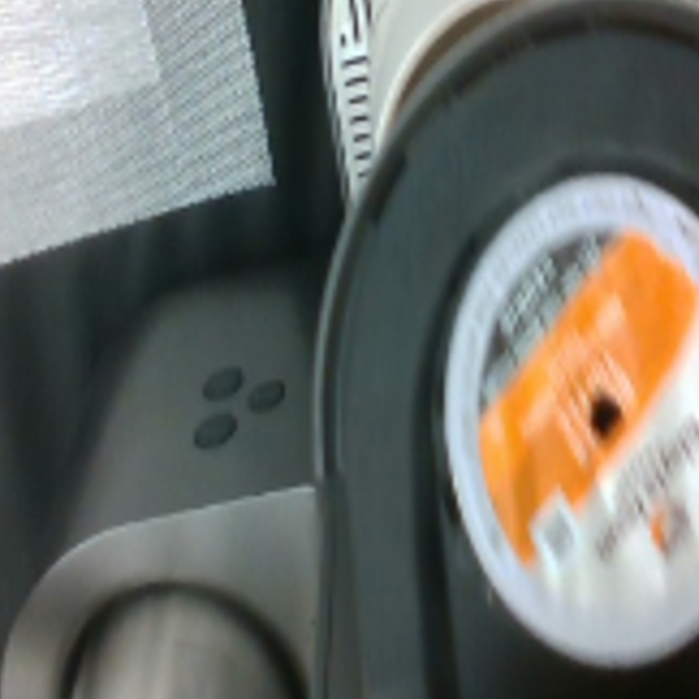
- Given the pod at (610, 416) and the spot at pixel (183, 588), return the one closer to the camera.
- The pod at (610, 416).
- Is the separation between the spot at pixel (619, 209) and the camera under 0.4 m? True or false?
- True.
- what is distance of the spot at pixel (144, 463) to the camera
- ~40.1 cm.
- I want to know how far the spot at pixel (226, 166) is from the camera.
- ~47.4 cm.
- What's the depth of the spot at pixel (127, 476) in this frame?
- ~39.8 cm.
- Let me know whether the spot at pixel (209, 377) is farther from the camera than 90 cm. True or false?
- False.
